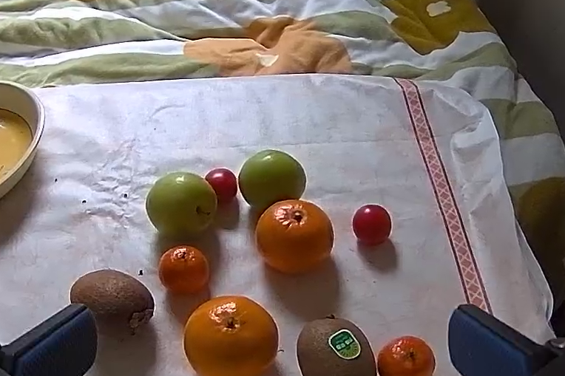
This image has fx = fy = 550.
closer one (the small tangerine at (x=184, y=268), the stickered kiwi at (x=336, y=362)): the stickered kiwi
the plain kiwi at (x=112, y=299) max extent: 0.06 metres
farther of the plain kiwi at (x=112, y=299) and the cloth at (x=319, y=124): the cloth
the small tangerine at (x=184, y=268)_width: 0.04 metres
